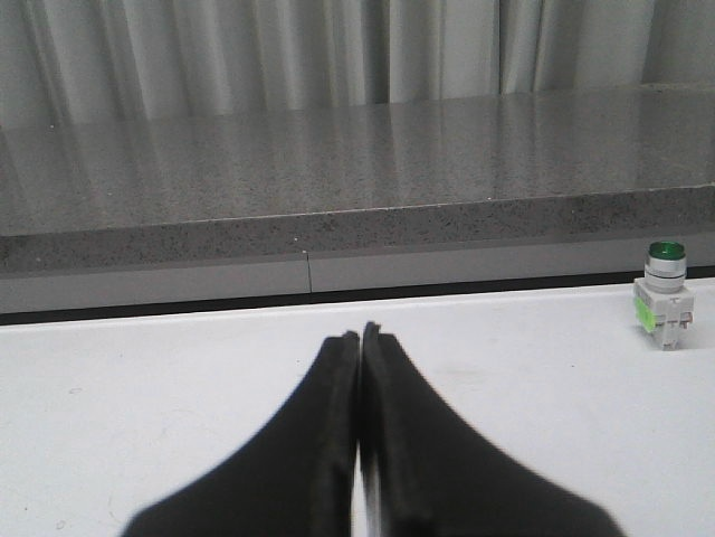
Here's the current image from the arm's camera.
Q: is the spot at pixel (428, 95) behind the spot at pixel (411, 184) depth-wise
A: Yes
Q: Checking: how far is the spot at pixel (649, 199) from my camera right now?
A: The camera is separated from the spot at pixel (649, 199) by 19.5 in.
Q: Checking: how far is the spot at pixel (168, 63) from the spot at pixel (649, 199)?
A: The direct distance between the spot at pixel (168, 63) and the spot at pixel (649, 199) works out to 36.9 in.
